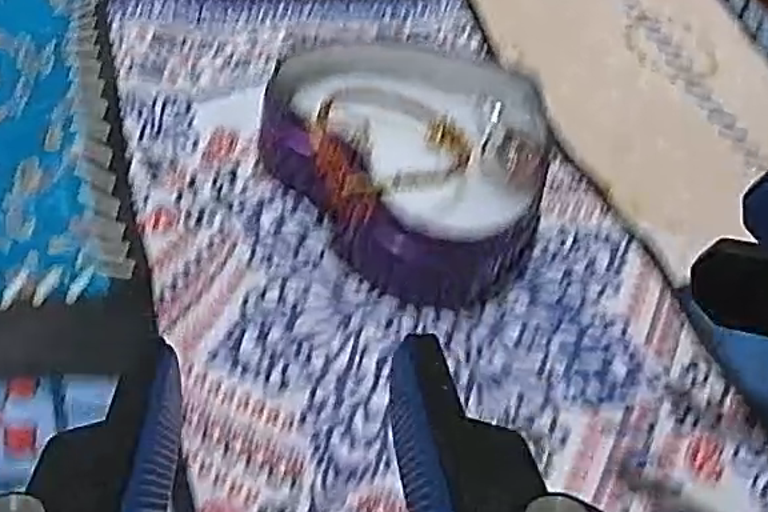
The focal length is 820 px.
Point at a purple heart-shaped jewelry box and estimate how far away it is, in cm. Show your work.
Location: (408, 178)
Edges: (260, 134), (538, 204)
Size in the image = √((538 − 260)² + (204 − 134)²) = 287 px
Actual size ≈ 9.2 cm
Distance = focal length × actual size / size in the image = 820 × 9.2 / 287 = 26.3 cm
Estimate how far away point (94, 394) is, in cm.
22.0
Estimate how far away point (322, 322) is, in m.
0.24
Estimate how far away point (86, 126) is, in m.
0.29
